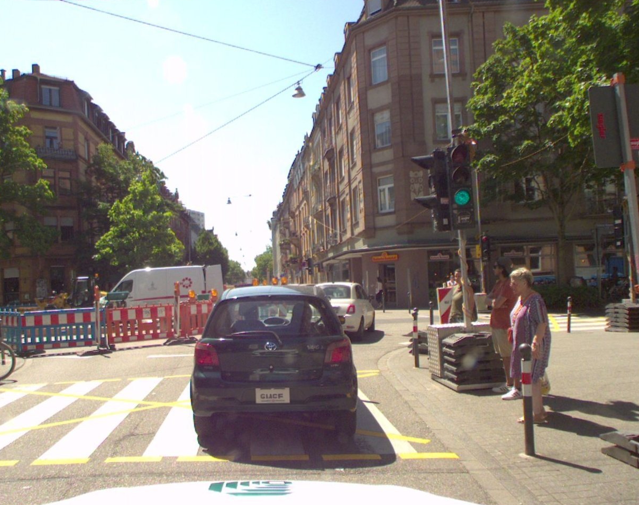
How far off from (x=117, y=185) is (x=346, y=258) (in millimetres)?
18602

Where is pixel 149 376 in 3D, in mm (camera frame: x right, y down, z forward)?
(-2984, 2118, 8473)

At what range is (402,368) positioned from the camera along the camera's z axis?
29.1 ft

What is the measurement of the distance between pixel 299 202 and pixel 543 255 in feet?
137

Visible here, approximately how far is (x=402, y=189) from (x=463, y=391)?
22.1 metres

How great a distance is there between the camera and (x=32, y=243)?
3032 cm

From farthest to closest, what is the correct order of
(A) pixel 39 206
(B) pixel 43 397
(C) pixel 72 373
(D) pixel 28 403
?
(A) pixel 39 206
(C) pixel 72 373
(B) pixel 43 397
(D) pixel 28 403

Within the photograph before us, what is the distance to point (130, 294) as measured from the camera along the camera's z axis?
2396cm

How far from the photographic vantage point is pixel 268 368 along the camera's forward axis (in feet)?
14.9

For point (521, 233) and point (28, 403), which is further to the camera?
point (521, 233)

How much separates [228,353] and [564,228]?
28145 millimetres

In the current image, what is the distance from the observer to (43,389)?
7504mm

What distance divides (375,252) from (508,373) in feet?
76.9

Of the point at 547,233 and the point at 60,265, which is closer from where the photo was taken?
the point at 547,233

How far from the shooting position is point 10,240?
3235 cm

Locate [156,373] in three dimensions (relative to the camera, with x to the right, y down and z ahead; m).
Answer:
(-2.92, 2.11, 8.63)

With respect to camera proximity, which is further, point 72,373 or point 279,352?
point 72,373

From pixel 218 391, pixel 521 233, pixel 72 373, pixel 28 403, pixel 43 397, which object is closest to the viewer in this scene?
pixel 218 391

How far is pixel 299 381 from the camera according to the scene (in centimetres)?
464

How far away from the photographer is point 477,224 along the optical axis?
1131 inches

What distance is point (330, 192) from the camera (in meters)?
41.6

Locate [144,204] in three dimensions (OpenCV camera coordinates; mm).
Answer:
(-11743, -3169, 32892)

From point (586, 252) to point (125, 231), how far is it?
27141mm
